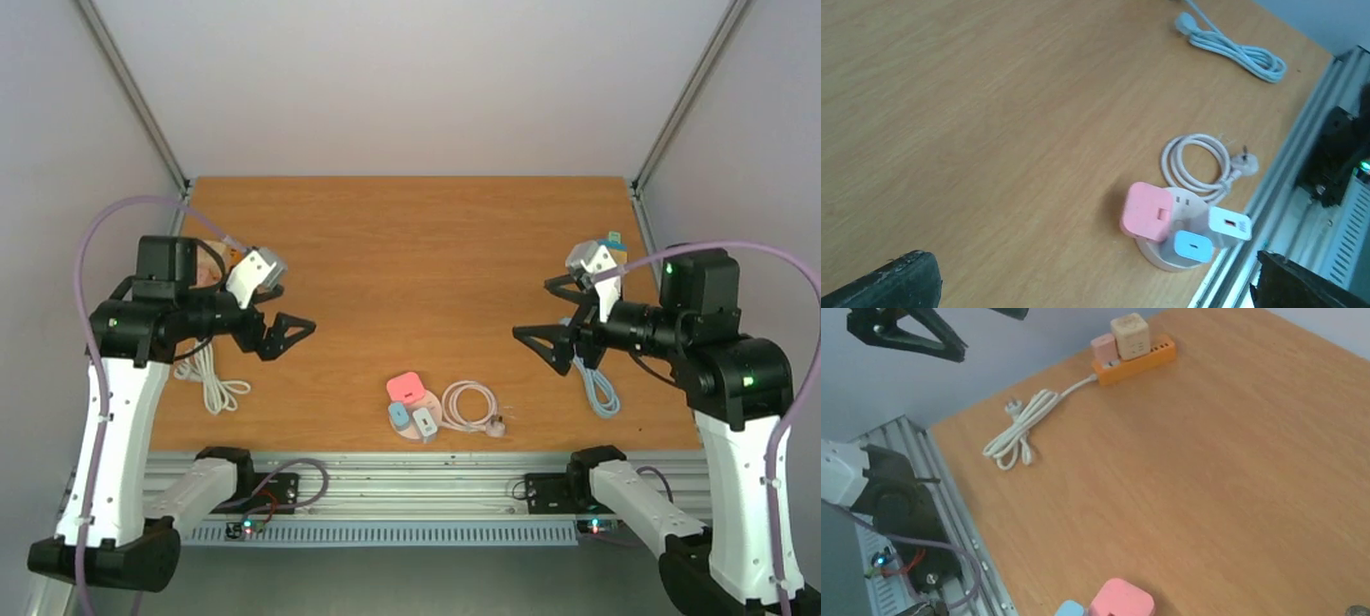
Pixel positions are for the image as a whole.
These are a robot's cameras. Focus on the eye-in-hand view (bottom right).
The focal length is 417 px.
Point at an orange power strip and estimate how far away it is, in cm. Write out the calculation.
Location: (1134, 357)
Edge pixels: (1097, 375), (1173, 345)
Apparent span = √((1173 - 1097)² + (375 - 345)²) = 82 px
Physical span ≈ 15.7 cm
Depth = focal length × physical span / apparent span = 417 × 15.7 / 82 = 79.8 cm
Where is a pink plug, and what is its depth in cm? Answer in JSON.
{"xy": [1122, 608], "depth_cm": 45.6}
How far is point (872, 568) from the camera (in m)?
0.579
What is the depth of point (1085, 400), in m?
0.760
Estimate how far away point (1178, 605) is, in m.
0.494
